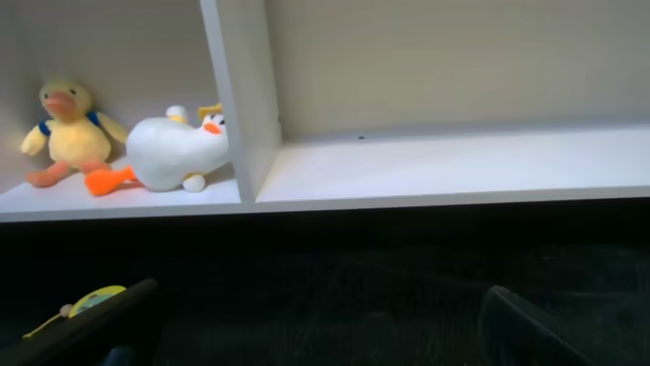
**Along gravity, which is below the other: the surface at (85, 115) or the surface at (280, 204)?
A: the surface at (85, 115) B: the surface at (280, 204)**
B

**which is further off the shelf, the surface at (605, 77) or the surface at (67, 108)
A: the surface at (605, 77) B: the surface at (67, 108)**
B

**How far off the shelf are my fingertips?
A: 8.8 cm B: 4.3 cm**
A

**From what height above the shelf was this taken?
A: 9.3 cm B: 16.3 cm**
B

